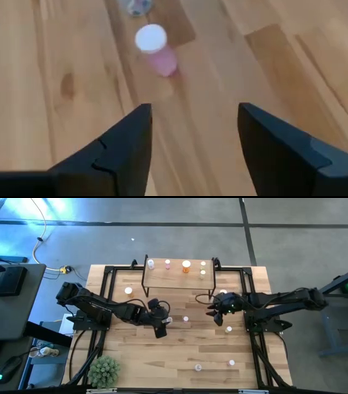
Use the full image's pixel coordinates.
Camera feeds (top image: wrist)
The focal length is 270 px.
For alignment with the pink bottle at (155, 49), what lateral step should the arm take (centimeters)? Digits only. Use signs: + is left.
2.6
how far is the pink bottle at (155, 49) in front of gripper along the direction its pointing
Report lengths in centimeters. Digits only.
12.6
